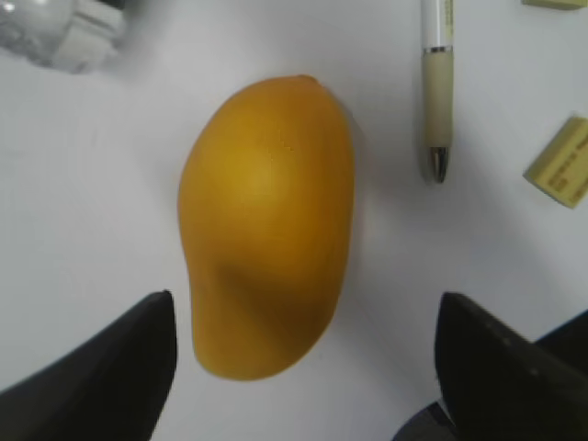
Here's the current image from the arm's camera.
how much further forward from the jaw tips to the white pen
Give it in inches. A rough figure will do. Digits only.
=> 4
In the wrist-mounted camera's picture, how far above or below the tool's aim does the bottle appear? Give it in inches. A rough figure will do. Digits only. Positive means down.
=> -3
How far is the bottle laterally from where the fingertips are? Give it in inches. A rough figure will do. Digits only. Positive means right.
=> -3
how much do we translate the arm in the plane perpendicular to the gripper's axis to target the white pen
Give it in inches. A rough figure will do. Digits only. Use signs: + is right and down.
=> (2, -2)
Please tell me the depth of the bottle as seen from the camera. Give it in inches. A rough figure will do. Digits only.
=> 6
